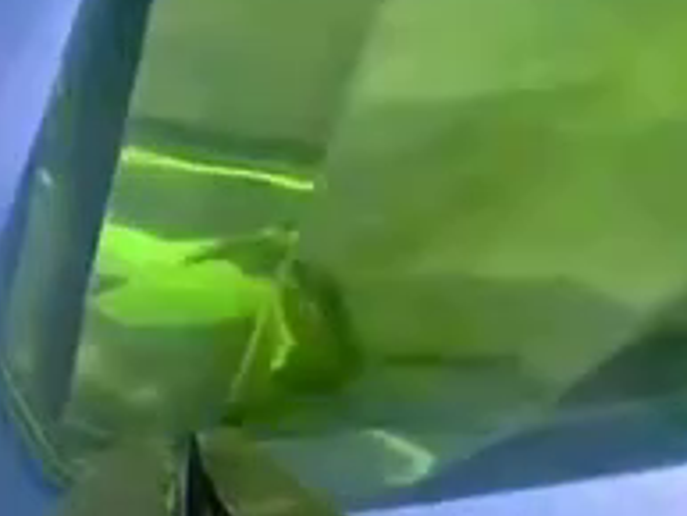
Tell me which of the point at 5,83 and the point at 275,507 sits nearer to the lens.
Answer:
point at 275,507
Give the depth of the point at 453,510 relative to the camera. In mm, please. Digits only.
Answer:
184
Is distance camera to the point at 19,343 smaller than 400 millimetres?
Answer:
yes
How far apart, point to point, are the point at 453,510 and the point at 275,507? In mm, please. Digits only.
Answer:
101
Determine the distance from the point at 19,343 to the point at 5,83. In mm, please. Digits only.
Answer:
47
